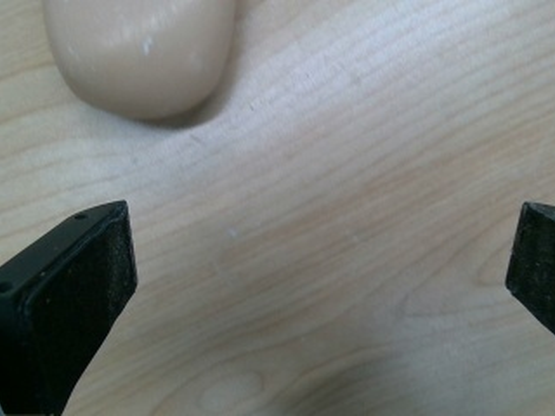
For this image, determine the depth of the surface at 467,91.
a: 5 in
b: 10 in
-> a
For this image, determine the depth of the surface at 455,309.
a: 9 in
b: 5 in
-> b
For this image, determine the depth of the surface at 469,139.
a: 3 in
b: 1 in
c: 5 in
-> c
